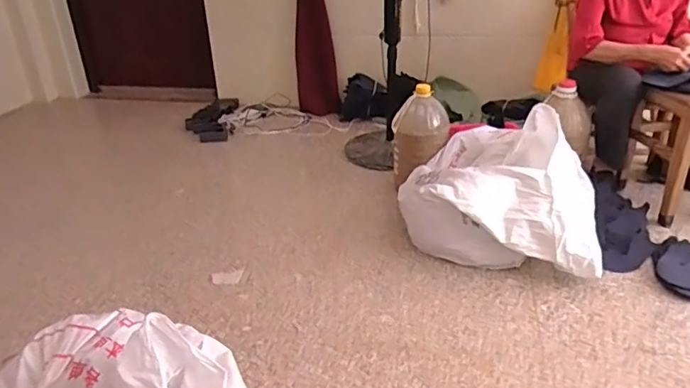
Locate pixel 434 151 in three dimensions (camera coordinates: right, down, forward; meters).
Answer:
(0.305, -0.146, 1.823)

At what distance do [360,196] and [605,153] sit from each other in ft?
2.871

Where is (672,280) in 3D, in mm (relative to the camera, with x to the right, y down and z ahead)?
(878, 231, 1439)

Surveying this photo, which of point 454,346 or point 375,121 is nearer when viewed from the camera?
point 454,346

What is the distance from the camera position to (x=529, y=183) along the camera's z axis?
4.908 feet

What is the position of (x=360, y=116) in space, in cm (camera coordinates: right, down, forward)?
(7.1, -36.1, 249.1)

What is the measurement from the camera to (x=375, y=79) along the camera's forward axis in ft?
8.074

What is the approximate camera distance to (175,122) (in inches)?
91.72

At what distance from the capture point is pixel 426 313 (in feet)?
4.534

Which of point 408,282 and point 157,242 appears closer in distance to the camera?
point 408,282

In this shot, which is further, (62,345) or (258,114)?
(258,114)

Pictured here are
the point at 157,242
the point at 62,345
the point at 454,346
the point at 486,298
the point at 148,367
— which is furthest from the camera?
the point at 157,242

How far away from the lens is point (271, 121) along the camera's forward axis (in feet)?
8.058

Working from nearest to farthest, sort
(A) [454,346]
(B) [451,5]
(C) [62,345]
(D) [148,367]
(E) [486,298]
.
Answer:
(D) [148,367] → (C) [62,345] → (A) [454,346] → (E) [486,298] → (B) [451,5]

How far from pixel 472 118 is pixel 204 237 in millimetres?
1218

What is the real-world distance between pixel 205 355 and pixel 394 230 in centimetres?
91.6

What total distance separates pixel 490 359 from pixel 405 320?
0.753 ft

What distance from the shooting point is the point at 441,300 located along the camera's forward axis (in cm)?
142.3

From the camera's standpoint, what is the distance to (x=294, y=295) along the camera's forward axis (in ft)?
4.749

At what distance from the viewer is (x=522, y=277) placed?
1.505m

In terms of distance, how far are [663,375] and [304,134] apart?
158.7 cm

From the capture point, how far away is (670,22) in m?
1.842

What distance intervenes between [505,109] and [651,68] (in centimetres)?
72.4
